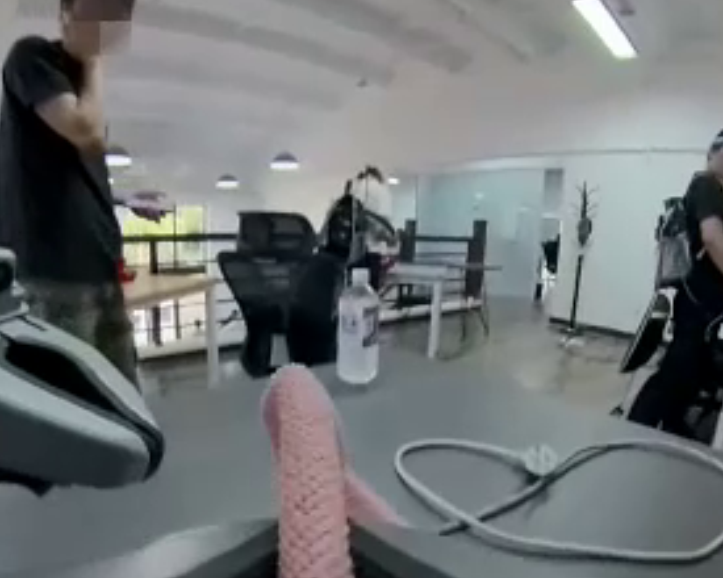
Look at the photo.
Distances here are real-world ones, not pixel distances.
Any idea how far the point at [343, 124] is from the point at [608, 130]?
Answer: Best guess: 373.7 centimetres.
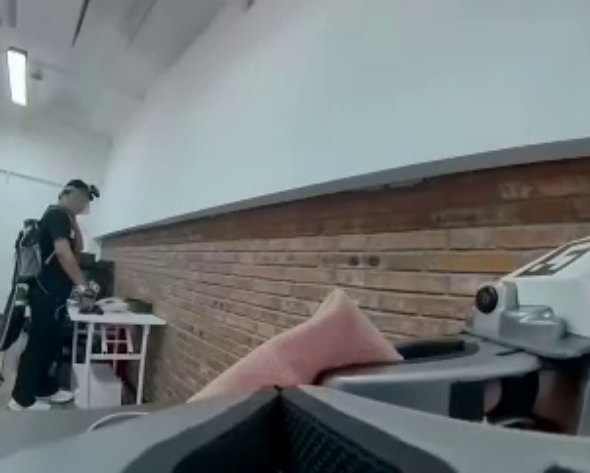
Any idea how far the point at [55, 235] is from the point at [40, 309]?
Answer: Best guess: 51.8 centimetres.
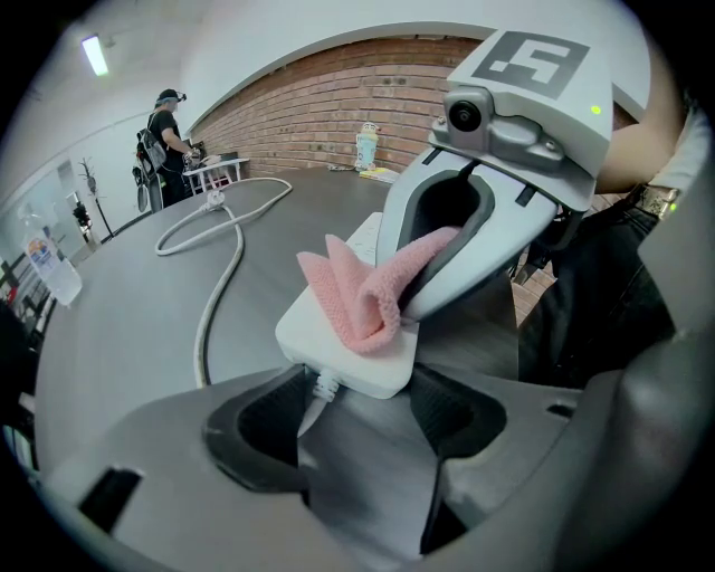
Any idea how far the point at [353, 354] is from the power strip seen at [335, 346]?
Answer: Best guess: 1.1 centimetres.
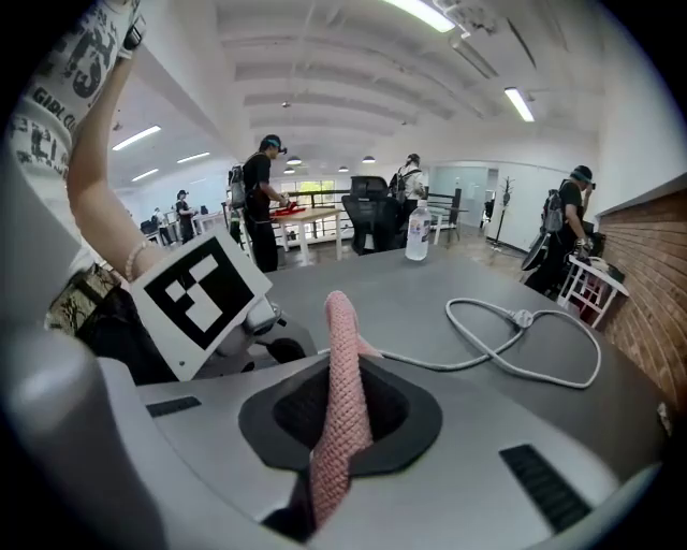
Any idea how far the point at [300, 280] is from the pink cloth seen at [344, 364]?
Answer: Best guess: 37.3 centimetres.
